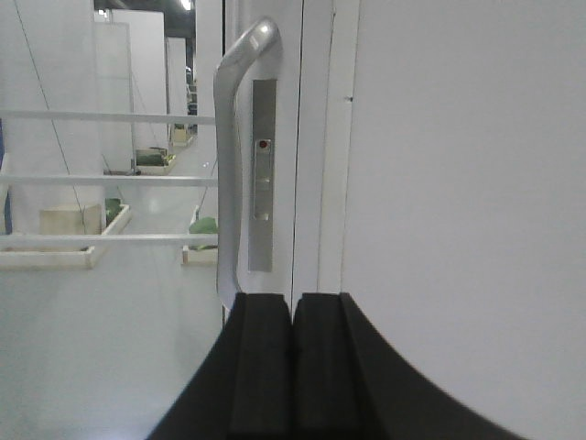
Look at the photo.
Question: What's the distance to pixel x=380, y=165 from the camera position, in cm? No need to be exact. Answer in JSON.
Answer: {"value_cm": 53}

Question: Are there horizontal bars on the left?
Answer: Yes, there are.

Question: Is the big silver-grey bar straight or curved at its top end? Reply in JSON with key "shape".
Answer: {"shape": "curved"}

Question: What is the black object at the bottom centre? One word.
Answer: Gripper

